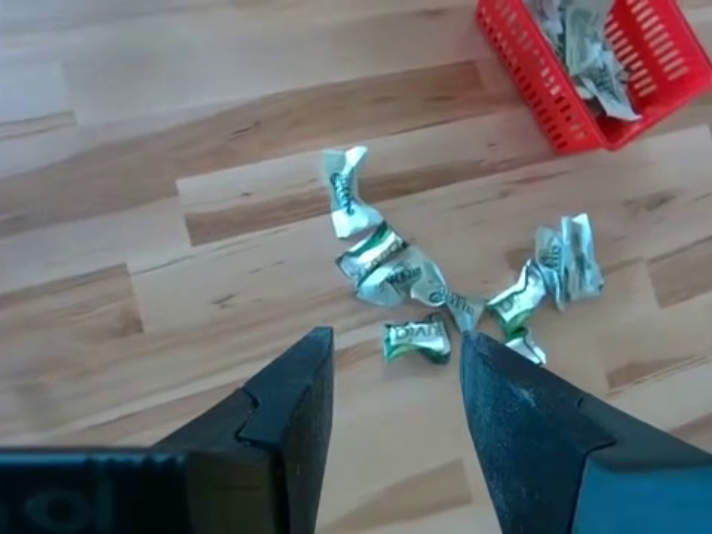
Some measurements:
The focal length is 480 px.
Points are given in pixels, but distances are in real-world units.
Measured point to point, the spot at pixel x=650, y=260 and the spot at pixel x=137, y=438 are 38.8 centimetres apart.
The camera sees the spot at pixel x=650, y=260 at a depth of 37.4 centimetres.
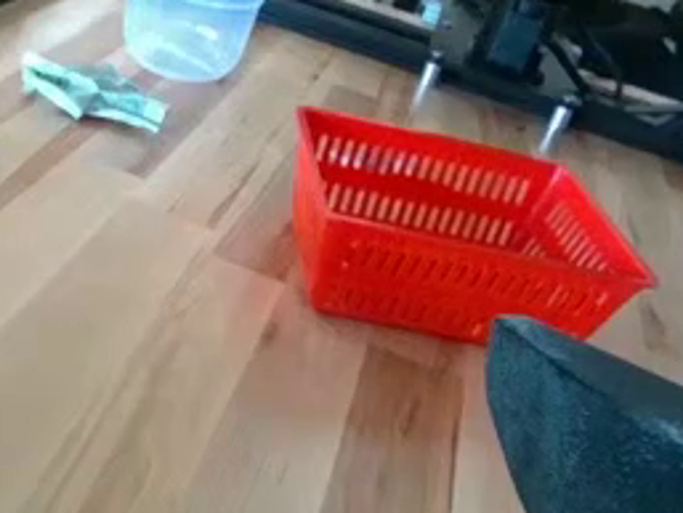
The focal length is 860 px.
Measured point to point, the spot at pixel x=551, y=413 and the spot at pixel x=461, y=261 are 28.5 centimetres apart.
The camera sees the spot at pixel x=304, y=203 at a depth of 42.7 centimetres.
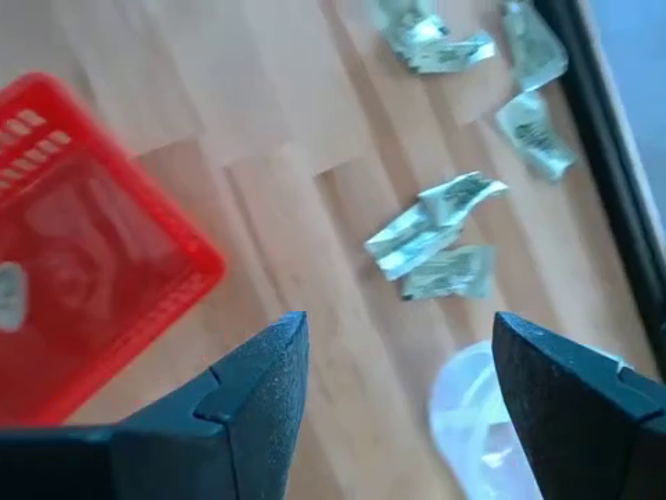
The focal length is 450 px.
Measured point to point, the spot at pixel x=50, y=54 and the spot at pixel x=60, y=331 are 14.4 centimetres apart.
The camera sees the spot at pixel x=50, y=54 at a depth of 24.6 centimetres.
